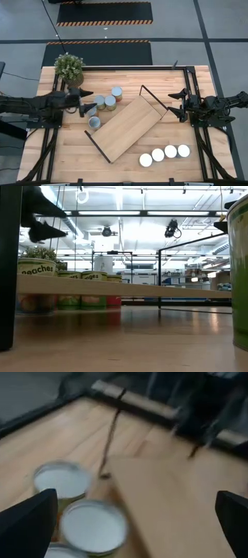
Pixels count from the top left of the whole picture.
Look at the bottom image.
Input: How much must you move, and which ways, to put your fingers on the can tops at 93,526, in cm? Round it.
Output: left 4; down 8; forward 10
